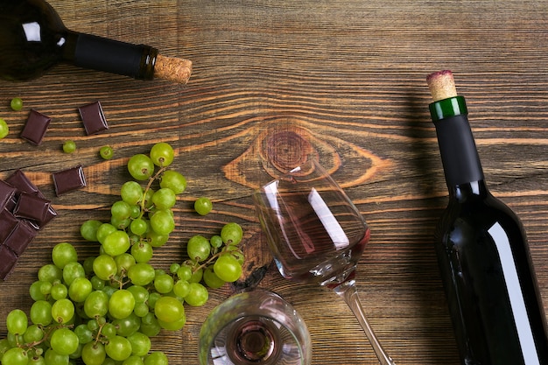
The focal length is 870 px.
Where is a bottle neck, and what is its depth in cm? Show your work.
Pixel: (108, 55)
Edges: (59, 45), (154, 65)
Span in the image = √((154 - 59)² + (65 - 45)²) = 97 px
Real span ≈ 7.4 cm
Distance from the camera = focal length · real span / span in the image = 870 · 7.4 / 97 = 66.4 cm
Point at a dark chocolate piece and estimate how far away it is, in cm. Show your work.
Pixel: (35, 127)
Edges: (30, 142), (41, 113)
Span in the image = √((41 - 30)² + (142 - 113)²) = 31 px
Real span ≈ 2.5 cm
Distance from the camera = focal length · real span / span in the image = 870 · 2.5 / 31 = 70.2 cm
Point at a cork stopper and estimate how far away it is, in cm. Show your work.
Pixel: (172, 69)
Edges: (154, 66), (191, 73)
Span in the image = √((191 - 154)² + (73 - 66)²) = 38 px
Real span ≈ 2.9 cm
Distance from the camera = focal length · real span / span in the image = 870 · 2.9 / 38 = 66.4 cm
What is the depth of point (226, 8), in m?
0.72
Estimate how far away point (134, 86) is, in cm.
71.9
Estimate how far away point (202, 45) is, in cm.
71.8
